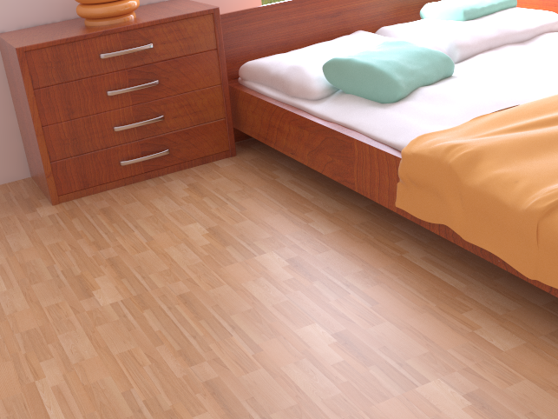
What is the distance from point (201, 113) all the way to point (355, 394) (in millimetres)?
1713

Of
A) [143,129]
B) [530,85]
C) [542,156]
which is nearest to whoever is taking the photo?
[542,156]

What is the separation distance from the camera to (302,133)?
2.83 metres

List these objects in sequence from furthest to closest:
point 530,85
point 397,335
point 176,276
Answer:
point 530,85 > point 176,276 > point 397,335

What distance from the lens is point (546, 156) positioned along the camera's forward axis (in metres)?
2.12

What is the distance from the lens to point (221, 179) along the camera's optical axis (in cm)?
308

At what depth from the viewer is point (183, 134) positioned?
3172mm

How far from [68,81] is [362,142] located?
1155 mm

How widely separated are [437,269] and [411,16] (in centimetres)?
181

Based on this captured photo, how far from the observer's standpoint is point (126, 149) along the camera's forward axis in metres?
3.07

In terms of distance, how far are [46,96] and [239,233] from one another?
3.05ft

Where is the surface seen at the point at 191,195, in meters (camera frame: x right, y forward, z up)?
(-0.34, 2.96, 0.06)

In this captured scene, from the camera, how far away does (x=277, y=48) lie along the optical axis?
3430 millimetres

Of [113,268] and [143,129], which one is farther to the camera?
[143,129]

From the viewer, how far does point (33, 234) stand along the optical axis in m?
2.75

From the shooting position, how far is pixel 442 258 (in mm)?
2319

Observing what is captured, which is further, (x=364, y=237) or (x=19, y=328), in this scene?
(x=364, y=237)

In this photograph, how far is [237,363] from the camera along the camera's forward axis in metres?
1.90

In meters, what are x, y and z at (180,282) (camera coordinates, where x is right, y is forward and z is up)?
(-0.30, 2.32, -0.22)

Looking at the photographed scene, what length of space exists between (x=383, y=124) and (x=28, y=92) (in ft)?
4.26

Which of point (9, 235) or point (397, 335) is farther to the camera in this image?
point (9, 235)

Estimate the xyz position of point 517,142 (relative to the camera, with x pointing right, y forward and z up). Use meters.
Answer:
(0.65, 2.17, 0.18)

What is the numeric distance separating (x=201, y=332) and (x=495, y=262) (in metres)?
0.79
